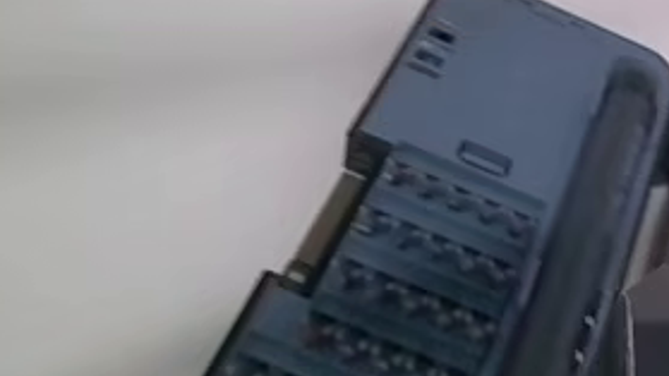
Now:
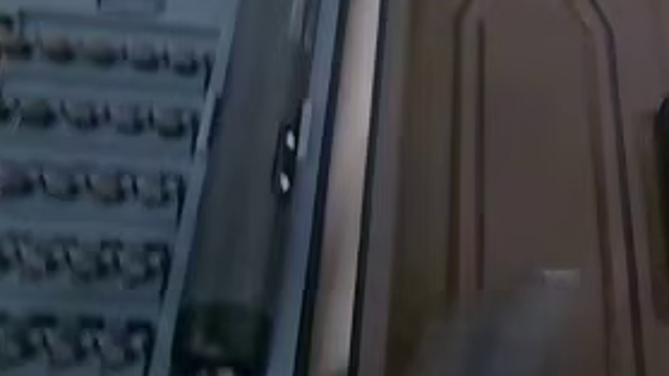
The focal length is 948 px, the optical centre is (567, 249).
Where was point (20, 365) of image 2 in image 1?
out of view
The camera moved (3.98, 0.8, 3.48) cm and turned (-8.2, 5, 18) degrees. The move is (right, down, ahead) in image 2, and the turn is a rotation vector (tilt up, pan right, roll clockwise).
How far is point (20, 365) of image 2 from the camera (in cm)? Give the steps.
In image 1: out of view, so can't triangulate
Depth by eye ≈ 16.5 cm
